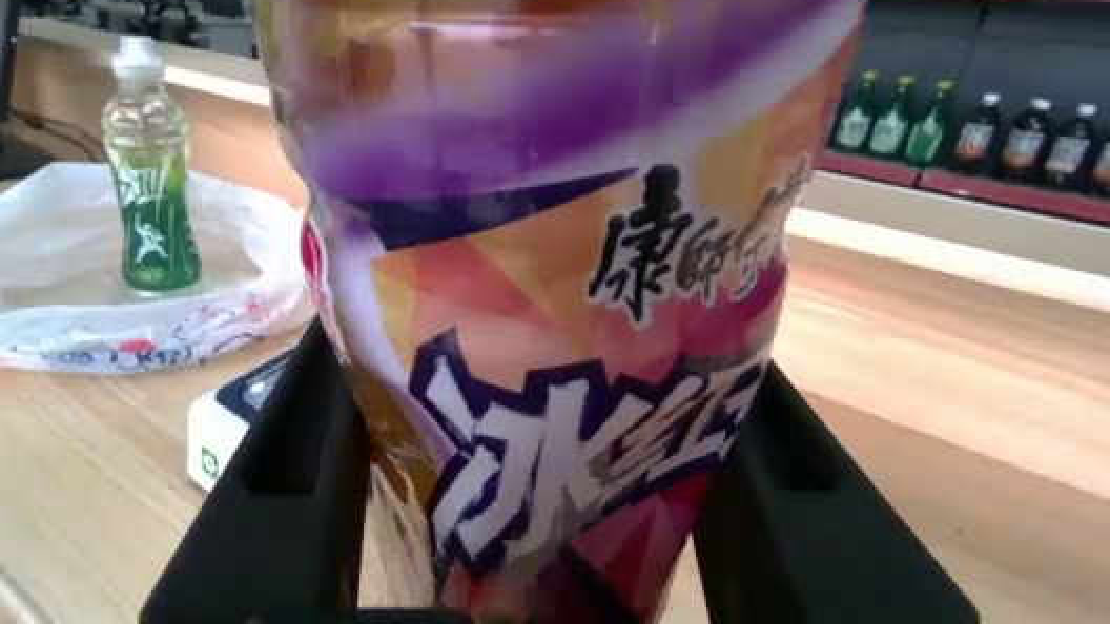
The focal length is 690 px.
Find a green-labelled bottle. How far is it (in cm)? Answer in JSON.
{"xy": [930, 131], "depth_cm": 165.8}
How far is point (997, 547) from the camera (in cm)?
38.3
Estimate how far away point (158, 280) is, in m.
0.605
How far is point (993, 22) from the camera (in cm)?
159.1
